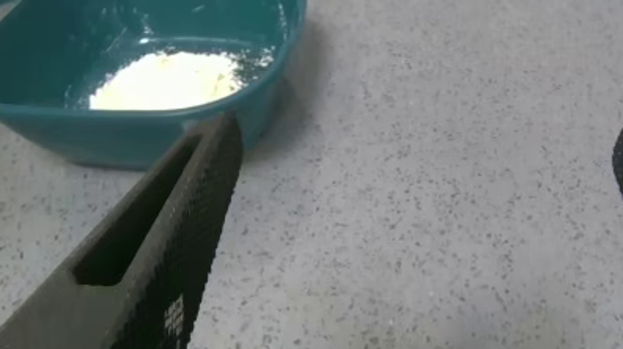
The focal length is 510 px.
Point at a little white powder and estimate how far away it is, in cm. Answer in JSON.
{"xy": [176, 80], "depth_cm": 41.2}
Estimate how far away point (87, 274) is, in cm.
7.6
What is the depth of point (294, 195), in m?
0.337
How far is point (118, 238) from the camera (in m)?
0.082
